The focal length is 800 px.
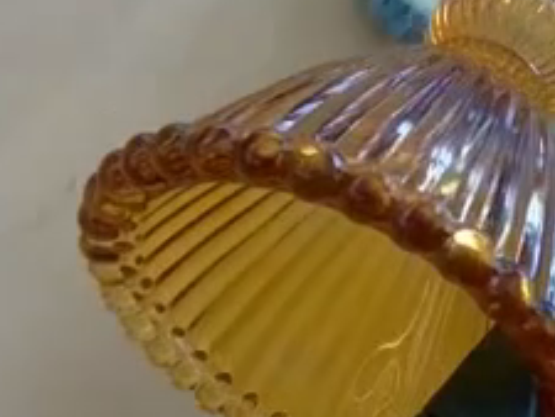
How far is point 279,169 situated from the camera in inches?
3.38

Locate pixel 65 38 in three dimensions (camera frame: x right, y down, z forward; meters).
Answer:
(-0.070, -0.059, 0.301)

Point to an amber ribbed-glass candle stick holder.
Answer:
(361, 228)

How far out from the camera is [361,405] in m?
0.126

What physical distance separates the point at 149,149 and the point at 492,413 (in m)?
0.051

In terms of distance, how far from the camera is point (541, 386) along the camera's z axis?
79mm

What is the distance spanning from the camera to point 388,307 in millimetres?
130

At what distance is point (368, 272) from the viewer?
13.1 centimetres

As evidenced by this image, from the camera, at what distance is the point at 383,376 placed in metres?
0.127

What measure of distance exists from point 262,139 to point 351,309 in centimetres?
5.1

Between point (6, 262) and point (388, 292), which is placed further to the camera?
point (6, 262)

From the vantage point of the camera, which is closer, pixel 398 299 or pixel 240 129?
pixel 240 129

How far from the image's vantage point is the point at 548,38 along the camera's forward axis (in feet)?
0.422

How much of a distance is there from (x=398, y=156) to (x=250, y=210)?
4.3cm

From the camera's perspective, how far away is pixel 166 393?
285 mm

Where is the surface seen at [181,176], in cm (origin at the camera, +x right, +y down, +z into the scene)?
(-1.0, -0.4, 9.8)

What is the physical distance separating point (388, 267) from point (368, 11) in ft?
0.705

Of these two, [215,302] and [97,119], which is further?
[97,119]
